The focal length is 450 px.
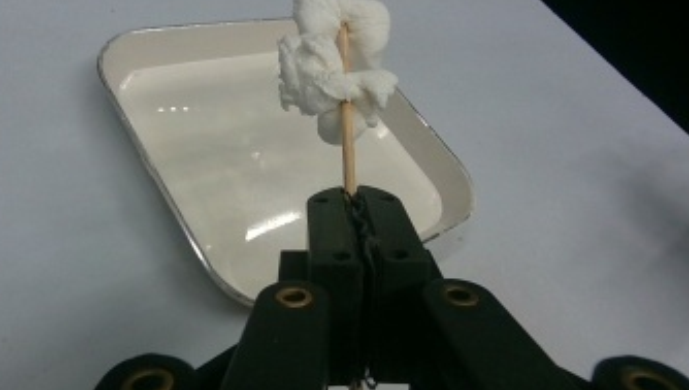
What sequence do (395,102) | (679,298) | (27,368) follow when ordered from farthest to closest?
(679,298) → (395,102) → (27,368)

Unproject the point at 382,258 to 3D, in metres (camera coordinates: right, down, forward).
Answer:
(0.007, 0.011, 0.080)

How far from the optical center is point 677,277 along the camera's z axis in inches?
11.92

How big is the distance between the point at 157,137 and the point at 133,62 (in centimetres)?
4.3

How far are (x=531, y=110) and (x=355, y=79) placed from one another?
29.5 cm

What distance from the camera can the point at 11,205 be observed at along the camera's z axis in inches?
6.02

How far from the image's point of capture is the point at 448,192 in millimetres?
245

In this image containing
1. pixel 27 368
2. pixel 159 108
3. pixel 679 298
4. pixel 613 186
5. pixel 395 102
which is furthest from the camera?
pixel 613 186

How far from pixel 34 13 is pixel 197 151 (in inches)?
4.37

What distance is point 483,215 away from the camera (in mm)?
259

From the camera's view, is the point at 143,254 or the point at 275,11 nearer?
the point at 143,254

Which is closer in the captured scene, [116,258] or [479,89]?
[116,258]

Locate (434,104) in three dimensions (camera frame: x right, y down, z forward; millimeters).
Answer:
(59, -60, 305)

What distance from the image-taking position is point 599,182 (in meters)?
0.33

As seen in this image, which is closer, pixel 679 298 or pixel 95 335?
pixel 95 335

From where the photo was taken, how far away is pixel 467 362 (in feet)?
0.20

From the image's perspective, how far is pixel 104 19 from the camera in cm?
22.7

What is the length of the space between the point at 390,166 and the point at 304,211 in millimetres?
65

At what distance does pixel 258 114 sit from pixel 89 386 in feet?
0.48

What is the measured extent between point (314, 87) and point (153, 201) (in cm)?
11.3

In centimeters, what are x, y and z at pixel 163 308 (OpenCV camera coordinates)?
(-6.5, 4.1, 15.5)

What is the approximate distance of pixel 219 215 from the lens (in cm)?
18.6

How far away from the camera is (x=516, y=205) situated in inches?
10.91
